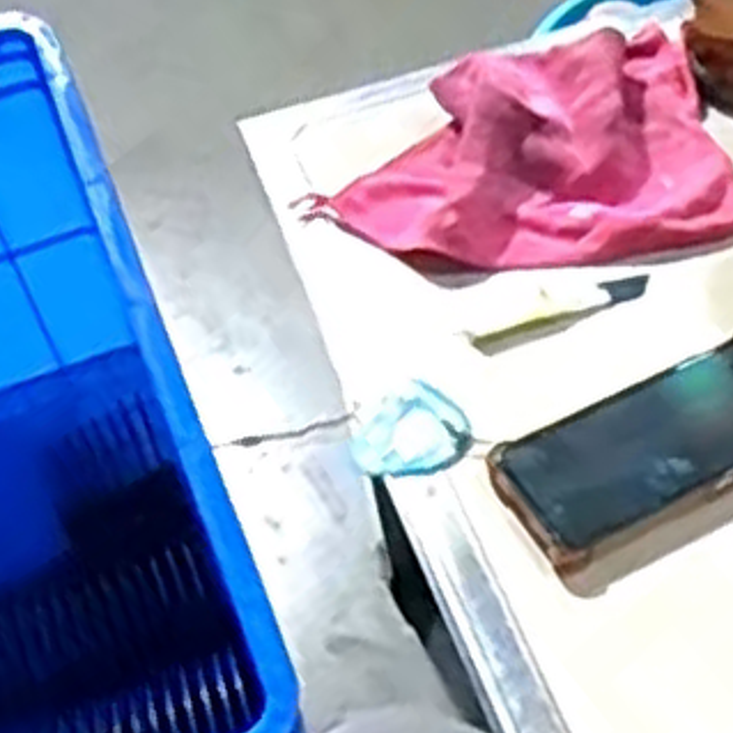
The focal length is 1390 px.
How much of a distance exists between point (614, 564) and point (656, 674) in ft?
0.21

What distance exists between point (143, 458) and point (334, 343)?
0.55 m

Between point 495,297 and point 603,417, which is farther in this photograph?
point 495,297

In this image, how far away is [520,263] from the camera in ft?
2.57

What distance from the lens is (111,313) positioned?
4.193ft

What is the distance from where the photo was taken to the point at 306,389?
143.2 centimetres

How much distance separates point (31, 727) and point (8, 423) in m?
0.41

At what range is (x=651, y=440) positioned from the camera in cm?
66.8

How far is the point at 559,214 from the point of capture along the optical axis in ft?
2.59

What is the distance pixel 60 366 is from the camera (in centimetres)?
131.0

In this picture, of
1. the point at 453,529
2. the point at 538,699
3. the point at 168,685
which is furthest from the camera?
the point at 168,685

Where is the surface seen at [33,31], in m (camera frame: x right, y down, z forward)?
(-0.232, -0.234, 0.979)

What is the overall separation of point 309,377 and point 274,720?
76.1cm

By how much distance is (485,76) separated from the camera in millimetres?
836

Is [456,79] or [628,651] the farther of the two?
[456,79]

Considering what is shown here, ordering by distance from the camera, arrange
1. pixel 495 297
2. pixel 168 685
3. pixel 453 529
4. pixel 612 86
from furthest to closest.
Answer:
pixel 168 685 → pixel 612 86 → pixel 495 297 → pixel 453 529

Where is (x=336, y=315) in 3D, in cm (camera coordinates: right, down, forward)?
(-1.7, -2.9, 78.7)

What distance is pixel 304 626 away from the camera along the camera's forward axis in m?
1.20

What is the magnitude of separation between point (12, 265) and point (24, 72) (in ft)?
0.68

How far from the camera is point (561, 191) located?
0.79m

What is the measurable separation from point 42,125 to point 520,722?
26.40 inches

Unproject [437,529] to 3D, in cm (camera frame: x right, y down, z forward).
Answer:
(3.4, 7.7, 65.8)

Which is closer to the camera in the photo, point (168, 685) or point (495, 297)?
point (495, 297)
